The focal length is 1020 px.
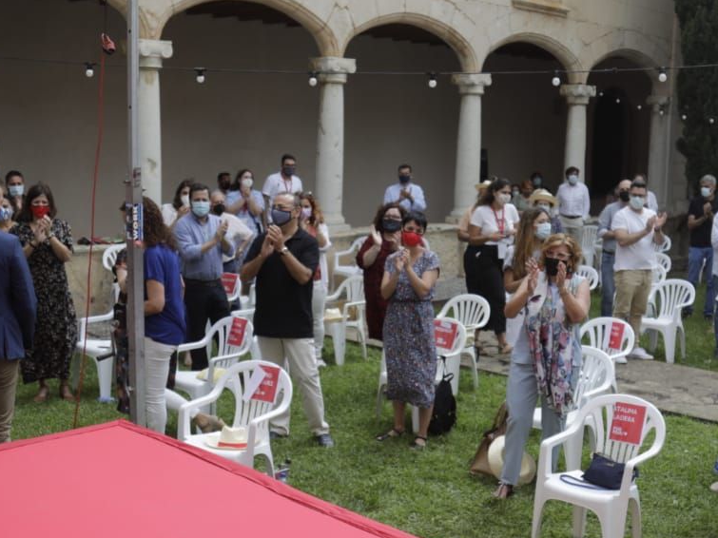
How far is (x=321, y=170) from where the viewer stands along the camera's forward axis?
13.2 metres

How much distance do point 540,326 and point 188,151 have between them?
33.4 ft

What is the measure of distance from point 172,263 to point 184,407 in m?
1.18

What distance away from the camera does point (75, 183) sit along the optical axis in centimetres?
1387

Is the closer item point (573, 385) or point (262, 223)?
point (573, 385)

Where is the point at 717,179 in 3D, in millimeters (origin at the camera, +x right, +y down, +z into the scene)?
(5789, -1454, 16103)

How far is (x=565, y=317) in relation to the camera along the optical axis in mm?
5428

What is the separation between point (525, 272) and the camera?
623 centimetres

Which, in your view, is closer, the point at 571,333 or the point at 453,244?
the point at 571,333

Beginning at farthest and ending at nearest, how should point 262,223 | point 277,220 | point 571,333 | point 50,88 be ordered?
point 50,88, point 262,223, point 277,220, point 571,333

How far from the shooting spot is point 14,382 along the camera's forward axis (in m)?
5.60

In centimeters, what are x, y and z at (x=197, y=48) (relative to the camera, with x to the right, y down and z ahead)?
(-227, -313, 1480)

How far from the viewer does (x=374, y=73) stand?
16723 millimetres

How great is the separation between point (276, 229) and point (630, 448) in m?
2.73

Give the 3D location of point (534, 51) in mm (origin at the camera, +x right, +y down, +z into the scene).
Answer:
(3186, -3921, 18326)

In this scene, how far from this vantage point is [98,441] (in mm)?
4833

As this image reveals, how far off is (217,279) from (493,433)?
2.62 metres

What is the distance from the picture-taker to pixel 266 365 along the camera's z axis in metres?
5.84

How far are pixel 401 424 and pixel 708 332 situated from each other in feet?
18.5

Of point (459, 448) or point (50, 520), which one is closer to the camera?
point (50, 520)

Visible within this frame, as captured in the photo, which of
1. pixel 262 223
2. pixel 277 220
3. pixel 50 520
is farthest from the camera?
pixel 262 223

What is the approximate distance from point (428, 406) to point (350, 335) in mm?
3918

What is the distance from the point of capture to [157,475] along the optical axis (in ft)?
14.2
